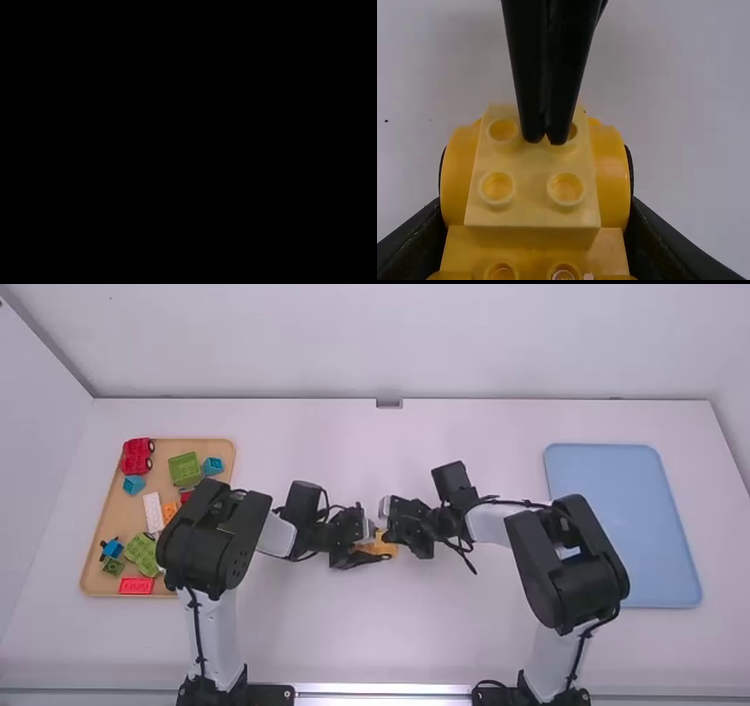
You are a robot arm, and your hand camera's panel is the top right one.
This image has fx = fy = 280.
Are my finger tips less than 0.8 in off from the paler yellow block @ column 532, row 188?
No.
